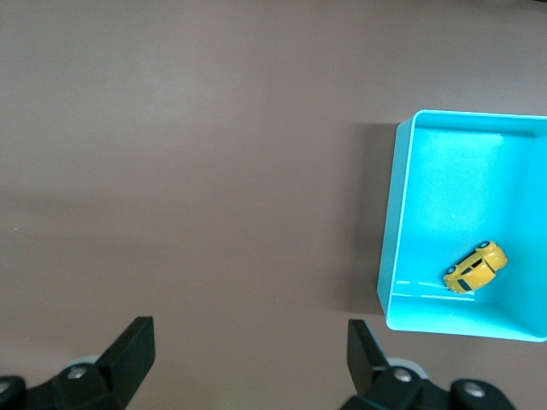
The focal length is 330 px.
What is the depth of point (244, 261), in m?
0.59
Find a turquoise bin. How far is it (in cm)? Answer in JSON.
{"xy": [467, 187], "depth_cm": 54.9}
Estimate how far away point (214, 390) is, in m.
0.64
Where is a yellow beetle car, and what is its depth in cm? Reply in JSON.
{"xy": [477, 268], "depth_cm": 53.3}
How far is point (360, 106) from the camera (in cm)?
53.6
